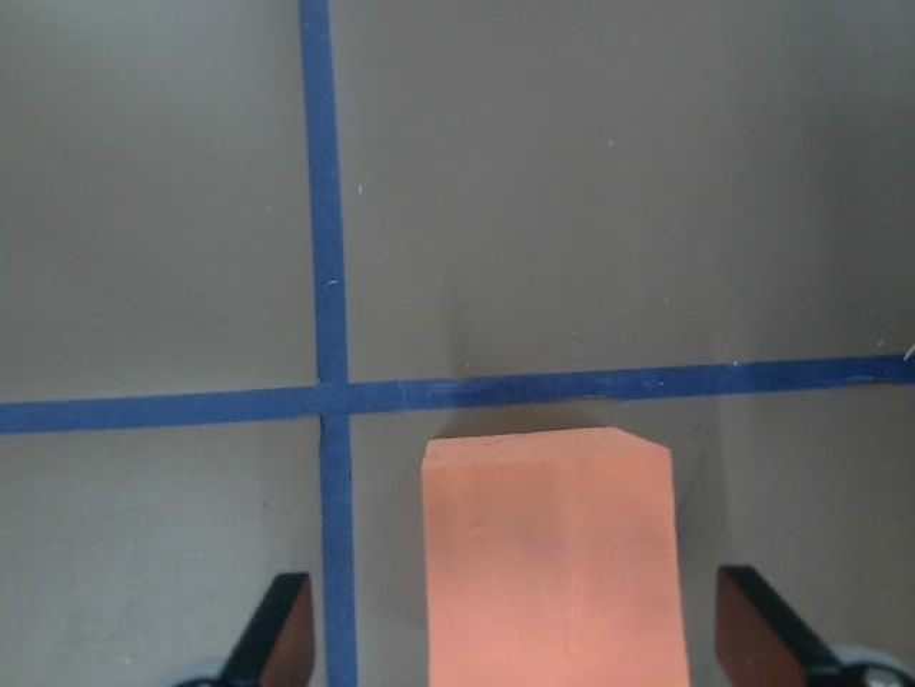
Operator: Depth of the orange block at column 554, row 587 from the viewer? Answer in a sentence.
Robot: Along the camera's viewing axis, the orange block at column 554, row 587 is 6.0 inches out.
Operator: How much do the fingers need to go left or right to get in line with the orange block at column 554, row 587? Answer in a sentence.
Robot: Seen from the wrist camera, the orange block at column 554, row 587 is offset from the fingertips by 0.4 inches to the right.
